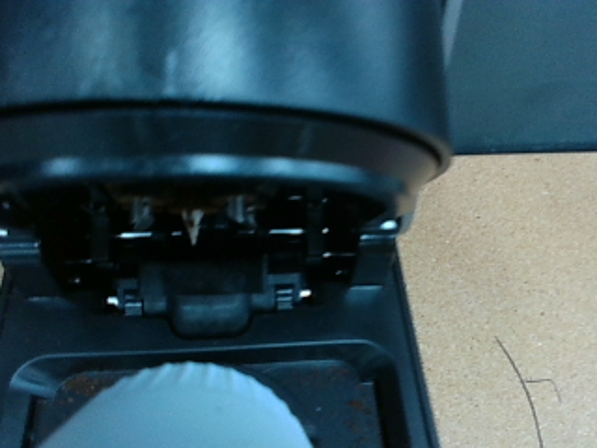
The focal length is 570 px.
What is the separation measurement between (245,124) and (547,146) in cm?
58.9

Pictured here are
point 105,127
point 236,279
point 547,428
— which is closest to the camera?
point 105,127

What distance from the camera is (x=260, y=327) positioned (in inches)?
6.48

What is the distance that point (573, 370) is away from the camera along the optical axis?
45.4cm

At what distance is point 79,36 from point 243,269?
0.260 feet

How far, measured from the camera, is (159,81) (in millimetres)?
71

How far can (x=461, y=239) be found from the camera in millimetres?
515

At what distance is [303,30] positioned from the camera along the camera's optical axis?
0.254 feet

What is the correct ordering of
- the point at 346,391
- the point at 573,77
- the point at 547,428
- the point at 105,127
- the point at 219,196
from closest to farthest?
1. the point at 105,127
2. the point at 219,196
3. the point at 346,391
4. the point at 547,428
5. the point at 573,77

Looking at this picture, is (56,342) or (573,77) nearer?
(56,342)

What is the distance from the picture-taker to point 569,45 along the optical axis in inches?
20.28

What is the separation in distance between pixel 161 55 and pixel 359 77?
0.028m

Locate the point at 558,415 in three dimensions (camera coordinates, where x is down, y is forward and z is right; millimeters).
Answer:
(144, 433, 189)

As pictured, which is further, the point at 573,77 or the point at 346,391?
the point at 573,77

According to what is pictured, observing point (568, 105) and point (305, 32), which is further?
point (568, 105)

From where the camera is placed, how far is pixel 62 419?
15.3 cm

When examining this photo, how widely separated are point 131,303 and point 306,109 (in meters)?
0.106

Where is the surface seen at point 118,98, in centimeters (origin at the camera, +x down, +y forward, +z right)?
(-1.5, 7.0, -2.3)

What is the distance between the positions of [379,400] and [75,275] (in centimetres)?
9.7

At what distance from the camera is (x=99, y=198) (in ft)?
0.547

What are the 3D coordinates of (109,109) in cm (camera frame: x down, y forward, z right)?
(-1.4, 7.2, -2.5)

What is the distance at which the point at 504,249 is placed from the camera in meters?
0.514

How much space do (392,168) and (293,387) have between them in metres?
0.092
